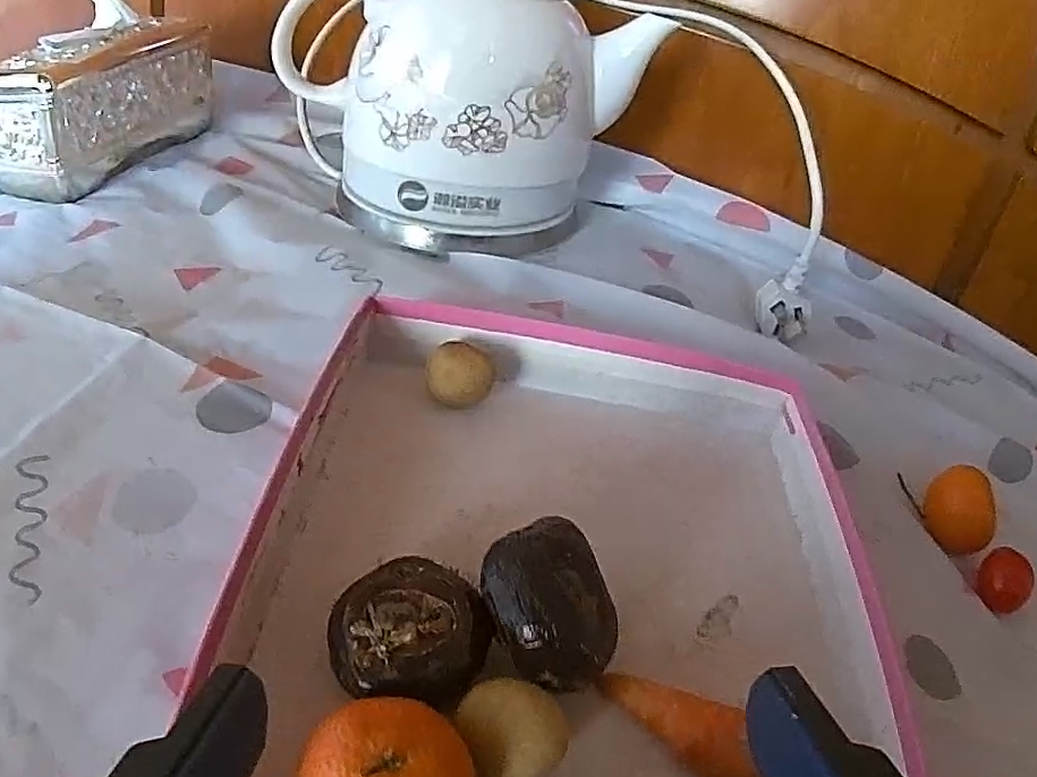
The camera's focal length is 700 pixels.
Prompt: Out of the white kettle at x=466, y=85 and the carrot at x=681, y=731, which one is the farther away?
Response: the white kettle

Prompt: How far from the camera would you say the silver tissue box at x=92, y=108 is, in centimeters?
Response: about 35.4 centimeters

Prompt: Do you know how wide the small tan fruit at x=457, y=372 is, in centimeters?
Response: about 2.8 centimeters

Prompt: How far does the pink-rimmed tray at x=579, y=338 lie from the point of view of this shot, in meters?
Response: about 0.277 meters

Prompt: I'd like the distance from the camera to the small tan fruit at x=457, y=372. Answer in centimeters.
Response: about 25.8 centimeters

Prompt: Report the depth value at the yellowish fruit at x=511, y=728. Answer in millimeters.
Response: about 156 millimeters

